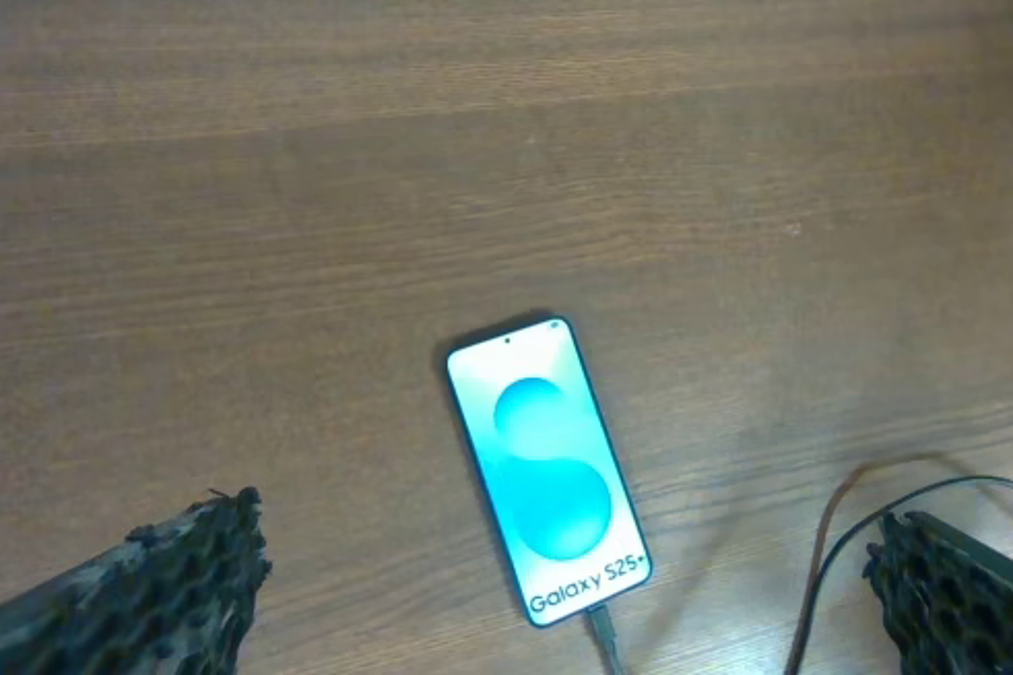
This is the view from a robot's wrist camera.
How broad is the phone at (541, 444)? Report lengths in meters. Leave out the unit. 0.072
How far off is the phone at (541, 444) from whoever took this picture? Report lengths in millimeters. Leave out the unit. 372
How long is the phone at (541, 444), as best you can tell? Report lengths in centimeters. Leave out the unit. 15.7
